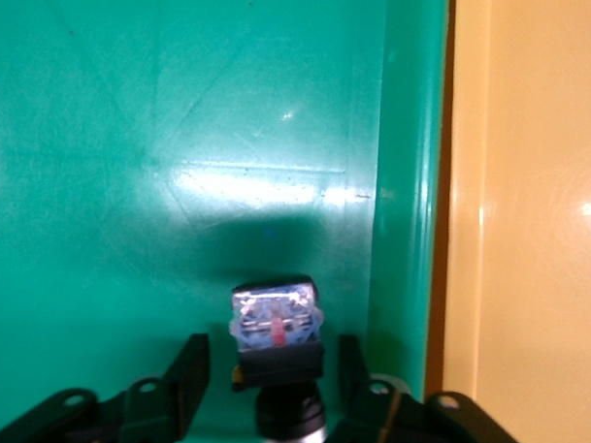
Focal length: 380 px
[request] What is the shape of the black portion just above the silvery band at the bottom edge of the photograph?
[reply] Roughly cylindrical
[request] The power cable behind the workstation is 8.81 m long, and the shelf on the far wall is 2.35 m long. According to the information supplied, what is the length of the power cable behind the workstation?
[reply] 8.81 m
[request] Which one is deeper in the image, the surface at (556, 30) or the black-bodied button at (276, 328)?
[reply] surface at (556, 30)
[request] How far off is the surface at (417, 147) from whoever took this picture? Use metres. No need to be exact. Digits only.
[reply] 0.16
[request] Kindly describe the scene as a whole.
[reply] The view looks down into a green container with a glossy, lightly scratched floor that reflects a bright light. A small part with a transparent section and a black body is at the bottom centre, between dark gripper fingers. A yellow-orange surface with a raised edge lies alongside on the right.
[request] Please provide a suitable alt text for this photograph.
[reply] A small component with a clear section and a black body sits between two black gripper fingers above a green bin.
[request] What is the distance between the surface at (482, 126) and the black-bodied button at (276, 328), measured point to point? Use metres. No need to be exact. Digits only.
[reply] 0.12
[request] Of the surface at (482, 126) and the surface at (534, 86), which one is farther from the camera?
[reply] surface at (534, 86)
